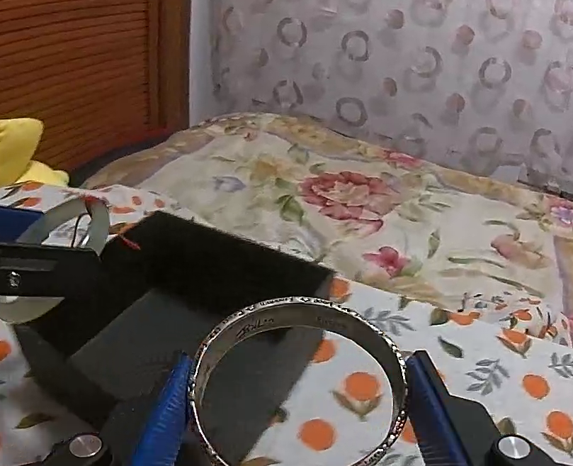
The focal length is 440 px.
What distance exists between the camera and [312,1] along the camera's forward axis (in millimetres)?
1861

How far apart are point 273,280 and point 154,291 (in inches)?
3.72

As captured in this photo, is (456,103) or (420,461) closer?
(420,461)

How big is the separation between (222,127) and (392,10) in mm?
1039

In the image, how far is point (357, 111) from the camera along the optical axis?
2034mm

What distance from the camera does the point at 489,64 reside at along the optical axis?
5.529 ft

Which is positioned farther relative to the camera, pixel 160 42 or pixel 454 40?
pixel 454 40

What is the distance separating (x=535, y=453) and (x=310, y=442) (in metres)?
0.158

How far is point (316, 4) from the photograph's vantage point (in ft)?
6.116

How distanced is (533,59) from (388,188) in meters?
1.122

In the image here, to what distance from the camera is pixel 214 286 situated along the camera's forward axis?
0.903ft

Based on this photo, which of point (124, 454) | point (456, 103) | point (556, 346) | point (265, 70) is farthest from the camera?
point (265, 70)

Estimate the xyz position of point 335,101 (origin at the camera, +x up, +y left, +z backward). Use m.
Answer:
(0.640, -0.235, -2.055)

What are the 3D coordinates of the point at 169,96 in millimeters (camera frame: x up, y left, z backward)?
(453, 386, -1359)

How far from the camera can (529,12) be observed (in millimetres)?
1498

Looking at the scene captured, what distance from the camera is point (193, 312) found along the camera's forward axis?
0.917 feet

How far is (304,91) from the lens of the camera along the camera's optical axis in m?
2.089

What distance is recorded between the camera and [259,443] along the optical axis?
0.665 feet

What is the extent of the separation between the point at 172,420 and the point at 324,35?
2087 millimetres

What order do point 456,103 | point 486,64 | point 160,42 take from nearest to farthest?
point 160,42 < point 486,64 < point 456,103

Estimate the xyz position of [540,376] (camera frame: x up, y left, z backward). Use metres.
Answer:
(-0.094, -0.169, -0.244)

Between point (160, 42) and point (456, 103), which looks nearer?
point (160, 42)

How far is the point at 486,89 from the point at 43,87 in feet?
5.661
